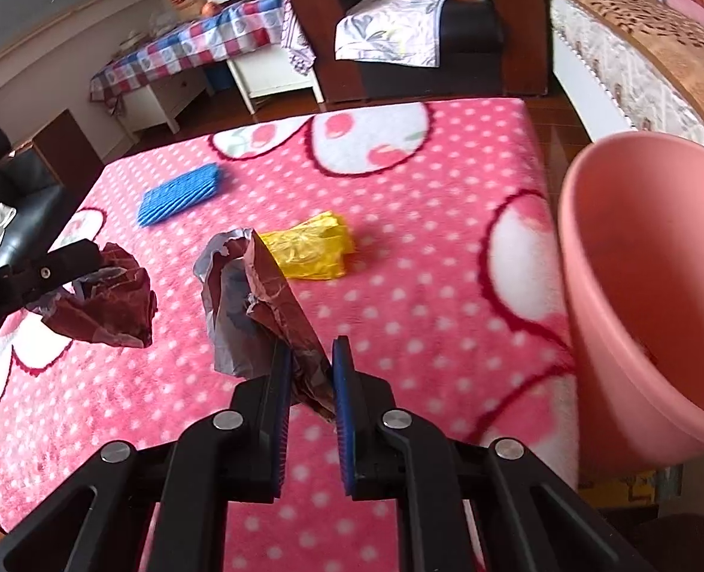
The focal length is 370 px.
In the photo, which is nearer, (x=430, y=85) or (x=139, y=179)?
(x=139, y=179)

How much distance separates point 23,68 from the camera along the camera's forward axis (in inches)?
39.57

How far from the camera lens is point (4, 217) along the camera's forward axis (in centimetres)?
84.3

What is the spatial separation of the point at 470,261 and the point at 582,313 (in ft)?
0.24

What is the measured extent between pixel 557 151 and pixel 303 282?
1070mm

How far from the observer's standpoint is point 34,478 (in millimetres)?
167

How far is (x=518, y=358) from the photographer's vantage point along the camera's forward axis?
165 millimetres

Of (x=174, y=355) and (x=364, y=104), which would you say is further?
(x=364, y=104)

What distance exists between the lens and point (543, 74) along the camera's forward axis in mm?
1050

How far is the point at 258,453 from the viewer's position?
73mm

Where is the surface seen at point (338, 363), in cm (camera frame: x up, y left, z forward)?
(-2.3, 0.4, 10.9)

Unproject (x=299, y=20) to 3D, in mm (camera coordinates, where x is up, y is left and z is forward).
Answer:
(987, 172, 1105)

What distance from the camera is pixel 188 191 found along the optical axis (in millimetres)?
310

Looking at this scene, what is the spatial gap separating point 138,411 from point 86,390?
0.203 feet

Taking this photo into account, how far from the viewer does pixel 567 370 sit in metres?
0.15

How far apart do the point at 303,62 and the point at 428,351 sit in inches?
55.52

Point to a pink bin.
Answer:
(668,292)

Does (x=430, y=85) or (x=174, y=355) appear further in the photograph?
(x=430, y=85)
